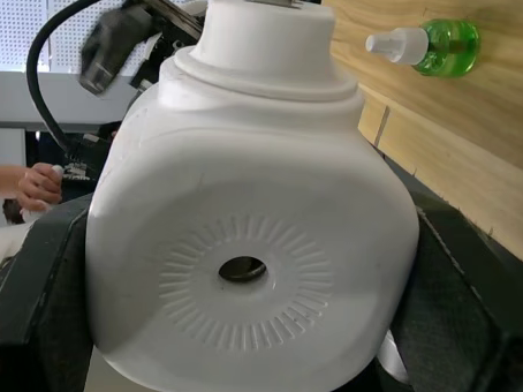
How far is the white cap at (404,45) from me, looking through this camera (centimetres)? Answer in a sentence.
From the lens, the white cap at (404,45) is about 34.2cm away.
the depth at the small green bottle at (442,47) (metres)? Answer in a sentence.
Relative to the camera, the small green bottle at (442,47) sits at a depth of 0.340m.
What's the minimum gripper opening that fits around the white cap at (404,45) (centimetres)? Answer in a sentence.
The true width of the white cap at (404,45) is 2.6cm.
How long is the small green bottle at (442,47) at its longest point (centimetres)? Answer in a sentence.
Along its longest axis, the small green bottle at (442,47) measures 8.4cm.
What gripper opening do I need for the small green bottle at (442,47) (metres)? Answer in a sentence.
The physical width of the small green bottle at (442,47) comes out to 0.038m.
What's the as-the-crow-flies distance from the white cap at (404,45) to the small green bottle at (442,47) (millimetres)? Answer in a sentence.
The estimated distance from the small green bottle at (442,47) to the white cap at (404,45) is 29mm.
